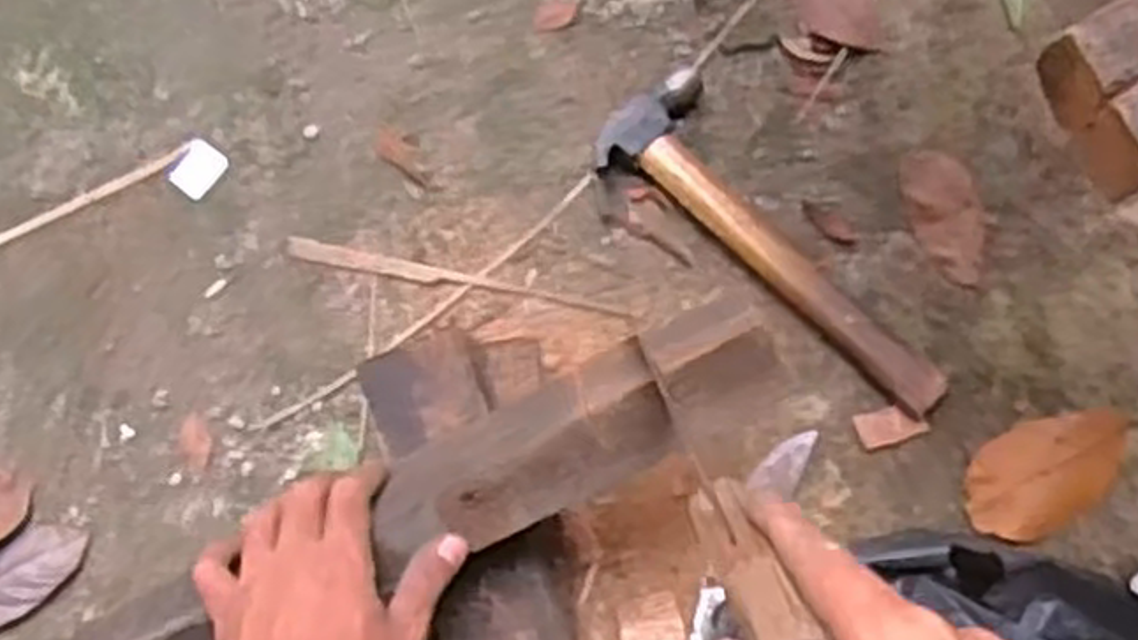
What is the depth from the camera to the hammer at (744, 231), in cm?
73.4
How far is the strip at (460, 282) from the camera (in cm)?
74.4
